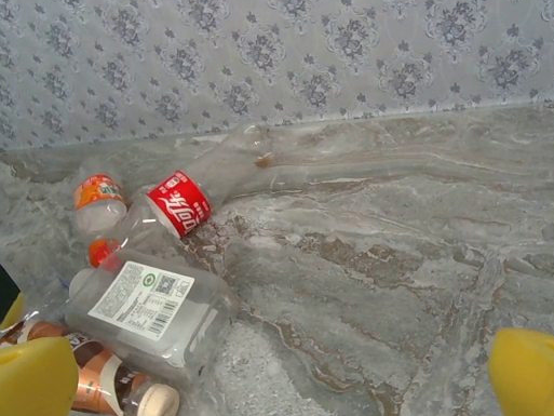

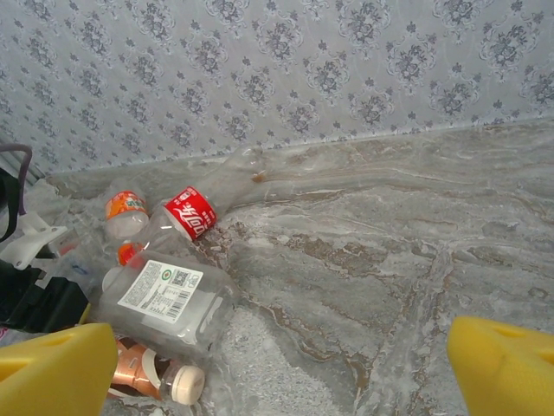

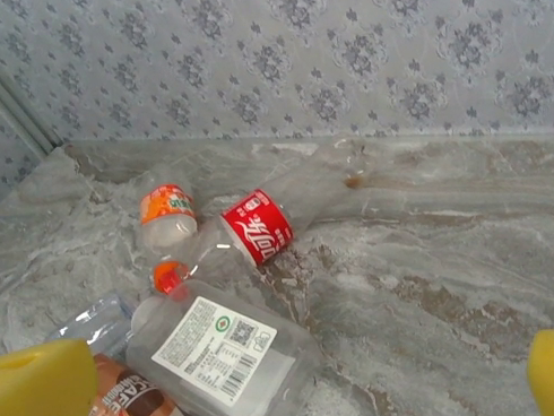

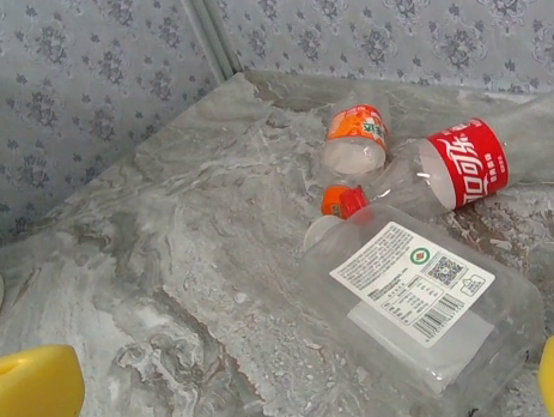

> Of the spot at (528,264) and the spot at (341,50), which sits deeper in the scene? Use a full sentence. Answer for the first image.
For the spot at (528,264) versus the spot at (341,50), the deeper object is the spot at (341,50).
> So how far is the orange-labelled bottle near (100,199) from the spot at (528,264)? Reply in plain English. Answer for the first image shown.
Straight-line distance, the orange-labelled bottle near (100,199) to the spot at (528,264): 44.6 centimetres.
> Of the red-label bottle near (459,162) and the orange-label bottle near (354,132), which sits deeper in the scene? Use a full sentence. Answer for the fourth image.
Between the red-label bottle near (459,162) and the orange-label bottle near (354,132), the more distant from the lens is the orange-label bottle.
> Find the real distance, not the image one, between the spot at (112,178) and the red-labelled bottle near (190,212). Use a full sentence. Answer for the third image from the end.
The distance of the spot at (112,178) from the red-labelled bottle near (190,212) is about 31.6 centimetres.
